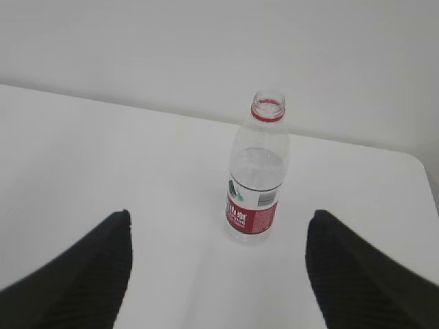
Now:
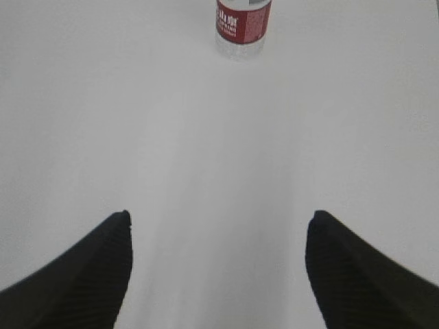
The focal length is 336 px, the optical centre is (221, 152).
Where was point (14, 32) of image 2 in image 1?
[39, 207]
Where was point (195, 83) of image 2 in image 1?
[202, 268]
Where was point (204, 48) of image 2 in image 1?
[214, 231]
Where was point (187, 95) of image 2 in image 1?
[194, 282]
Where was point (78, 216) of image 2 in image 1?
out of view
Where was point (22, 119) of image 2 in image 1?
hidden
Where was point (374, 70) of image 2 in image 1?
hidden
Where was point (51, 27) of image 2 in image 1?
[74, 204]
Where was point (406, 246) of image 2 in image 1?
out of view
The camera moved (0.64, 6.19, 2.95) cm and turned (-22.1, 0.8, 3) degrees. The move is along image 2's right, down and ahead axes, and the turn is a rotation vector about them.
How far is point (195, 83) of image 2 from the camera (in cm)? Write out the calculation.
In image 1: (202, 268)
Lens distortion: small
Without the rotation = (202, 268) rotated by (22.1, -0.8, -3) degrees = (201, 135)
Disparity in y = 135 − 83 = 52 px
Pixels from centre = 135 − 152 = -17 px
Depth = (focal length × move down − pixels from centre × move ahead) / disparity = (336 × 6.19 − (-17) × 2.95) / 52 = (2079.84 − (-50.15)) / 52 = 2129.99 / 52 = 41.0 cm
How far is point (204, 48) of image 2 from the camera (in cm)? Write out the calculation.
In image 1: (214, 231)
Lens distortion: small
Without the rotation = (214, 231) rotated by (22.1, -0.8, -3) degrees = (210, 100)
Disparity in y = 100 − 48 = 52 px
Pixels from centre = 100 − 152 = -52 px
Depth = (focal length × move down − pixels from centre × move ahead) / disparity = (336 × 6.19 − (-52) × 2.95) / 52 = (2079.84 − (-153.4)) / 52 = 2233.24 / 52 = 42.9 cm
